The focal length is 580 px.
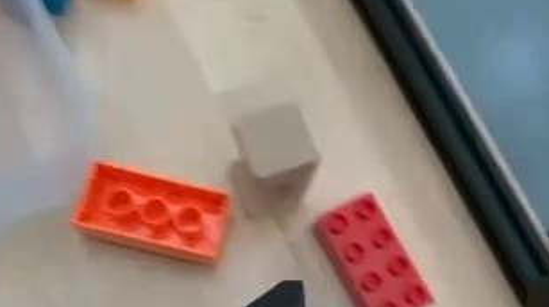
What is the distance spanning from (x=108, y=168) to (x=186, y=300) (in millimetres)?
71

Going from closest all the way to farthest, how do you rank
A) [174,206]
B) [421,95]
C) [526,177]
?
1. [174,206]
2. [421,95]
3. [526,177]

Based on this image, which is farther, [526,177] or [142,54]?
[526,177]

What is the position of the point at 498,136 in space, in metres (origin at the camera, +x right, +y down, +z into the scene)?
(0.519, -0.041, 1.312)

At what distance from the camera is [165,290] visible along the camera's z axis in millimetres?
282

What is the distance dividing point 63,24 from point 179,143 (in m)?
0.091

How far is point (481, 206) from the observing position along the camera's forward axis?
0.301 meters

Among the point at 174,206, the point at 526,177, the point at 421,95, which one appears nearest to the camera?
the point at 174,206

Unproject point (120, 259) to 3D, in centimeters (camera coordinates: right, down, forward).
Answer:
(-7.2, 5.1, 28.6)

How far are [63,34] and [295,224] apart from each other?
15.8cm

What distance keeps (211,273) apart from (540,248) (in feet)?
0.557

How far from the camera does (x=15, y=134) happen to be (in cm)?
30.7

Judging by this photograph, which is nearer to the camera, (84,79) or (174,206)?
(174,206)

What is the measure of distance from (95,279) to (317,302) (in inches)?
4.15

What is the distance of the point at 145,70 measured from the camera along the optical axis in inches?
12.95

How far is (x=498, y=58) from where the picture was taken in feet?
4.609

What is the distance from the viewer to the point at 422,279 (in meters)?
0.293

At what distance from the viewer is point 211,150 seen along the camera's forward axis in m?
0.313

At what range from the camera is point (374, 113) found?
0.330m

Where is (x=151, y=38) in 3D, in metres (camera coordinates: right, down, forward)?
(-0.065, -0.061, 0.337)

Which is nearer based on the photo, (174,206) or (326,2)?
(174,206)

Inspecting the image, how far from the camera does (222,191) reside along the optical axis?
10.84 inches

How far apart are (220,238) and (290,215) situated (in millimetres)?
44
